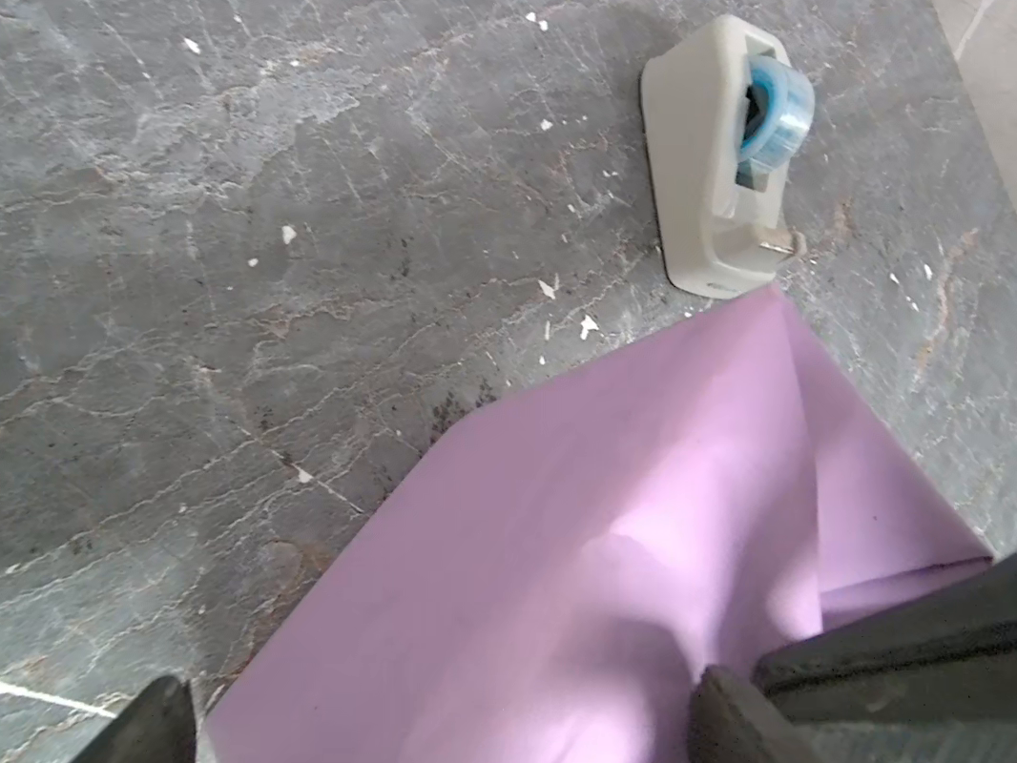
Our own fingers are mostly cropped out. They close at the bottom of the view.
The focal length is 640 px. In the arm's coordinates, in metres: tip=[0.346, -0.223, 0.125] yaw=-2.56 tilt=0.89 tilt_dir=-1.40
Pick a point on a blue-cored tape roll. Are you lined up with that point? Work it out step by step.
Blue-cored tape roll: at (778, 128)
Going straight down, the gripper lands at: (437, 720)
Offset right in the image: about 0.197 m
Offset up in the image: about 0.195 m
Image right, in the arm's axes = (cos(yaw), sin(yaw)) = (cos(-2.56), sin(-2.56)) = (-0.836, -0.549)
Image up, in the arm's axes = (-sin(yaw), cos(yaw)) = (0.549, -0.836)
Move = offset right * image right + offset up * image up = 0.197 * (-0.836, -0.549) + 0.195 * (0.549, -0.836) = (-0.058, -0.271) m
Goal = tip + move = (0.346, -0.223) + (-0.058, -0.271) = (0.288, -0.494) m
Length of the move = sqrt((-0.058)^2 + (-0.271)^2) = 0.277 m
Lined up (within 0.02 m)? 0.277 >= 0.02, so no
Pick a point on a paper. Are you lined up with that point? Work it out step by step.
Paper: at (682, 505)
Going straight down, the gripper lands at: (437, 720)
Offset right in the image: about 0.035 m
Offset up in the image: about 0.028 m
Image right, in the arm's axes = (cos(yaw), sin(yaw)) = (cos(-2.56), sin(-2.56)) = (-0.836, -0.549)
Image up, in the arm's axes = (-sin(yaw), cos(yaw)) = (0.549, -0.836)
Move = offset right * image right + offset up * image up = 0.035 * (-0.836, -0.549) + 0.028 * (0.549, -0.836) = (-0.014, -0.043) m
Goal = tip + move = (0.346, -0.223) + (-0.014, -0.043) = (0.332, -0.266) m
Length of the move = sqrt((-0.014)^2 + (-0.043)^2) = 0.045 m
Lined up (within 0.02 m)? 0.045 >= 0.02, so no
